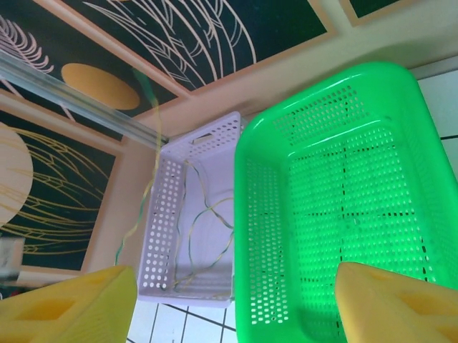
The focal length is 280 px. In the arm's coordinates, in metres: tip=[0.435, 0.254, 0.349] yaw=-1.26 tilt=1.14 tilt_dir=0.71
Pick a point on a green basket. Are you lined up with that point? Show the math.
Green basket: pixel (346, 179)
Spot straight below the gripper: (431, 315)
Error right in the image ≈ -0.050 m
Error up in the image ≈ 0.188 m
Image right, in the arm's axes = (cos(yaw), sin(yaw)) = (cos(-1.26), sin(-1.26)) = (0.306, -0.952)
Image up, in the arm's axes = (-sin(yaw), cos(yaw)) = (0.952, 0.306)
Move = error right × image right + error up × image up = -0.050 × (0.306, -0.952) + 0.188 × (0.952, 0.306) = (0.164, 0.105) m
New position = tip + move = (0.435, 0.254) + (0.164, 0.105) = (0.599, 0.359) m
Length of the move = √(0.164² + 0.105²) = 0.195 m
Lined up (within 0.02 m)? 0.195 ≥ 0.02, so no
